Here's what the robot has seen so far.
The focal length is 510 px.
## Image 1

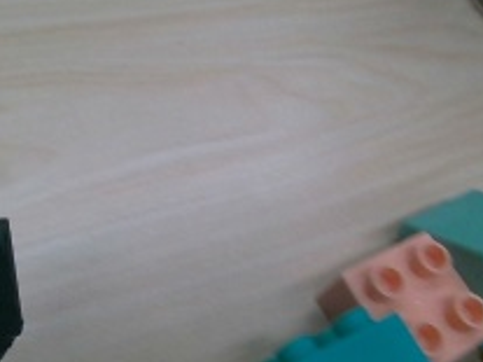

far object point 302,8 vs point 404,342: point 302,8
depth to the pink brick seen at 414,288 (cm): 13.2
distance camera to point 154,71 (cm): 18.0
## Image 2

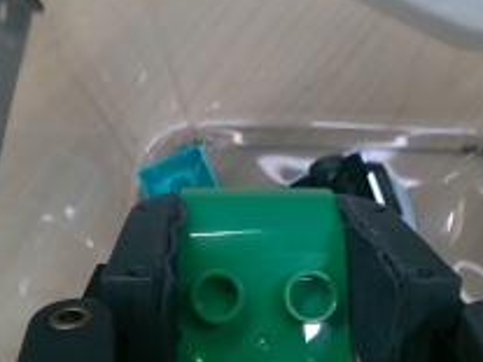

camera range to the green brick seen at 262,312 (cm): 9.2
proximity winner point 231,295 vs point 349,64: point 231,295
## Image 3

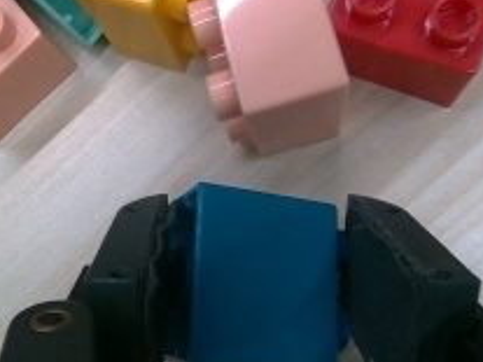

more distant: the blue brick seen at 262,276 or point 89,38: point 89,38
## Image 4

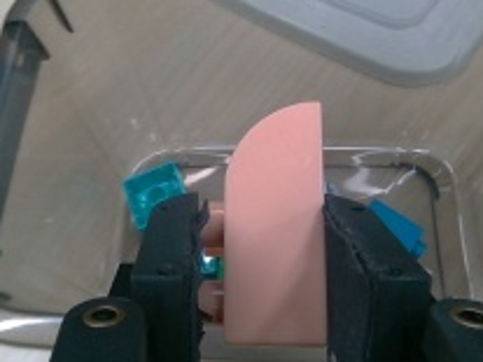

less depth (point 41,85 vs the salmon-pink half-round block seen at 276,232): salmon-pink half-round block seen at 276,232
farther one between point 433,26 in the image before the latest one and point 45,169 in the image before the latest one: point 45,169 in the image before the latest one
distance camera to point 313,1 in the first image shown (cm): 22.0
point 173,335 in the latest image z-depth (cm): 7.6
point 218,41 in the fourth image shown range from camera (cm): 25.6
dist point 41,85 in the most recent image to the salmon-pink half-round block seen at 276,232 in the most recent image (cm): 15.8
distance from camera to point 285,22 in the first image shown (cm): 20.9
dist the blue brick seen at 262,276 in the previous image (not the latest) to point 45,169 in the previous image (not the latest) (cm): 7.1
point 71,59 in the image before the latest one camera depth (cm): 13.1
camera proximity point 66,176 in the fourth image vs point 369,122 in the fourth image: point 66,176 in the fourth image
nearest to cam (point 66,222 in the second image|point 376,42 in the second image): point 66,222 in the second image
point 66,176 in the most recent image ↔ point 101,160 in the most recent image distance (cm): 4.3
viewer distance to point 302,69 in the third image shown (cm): 9.2
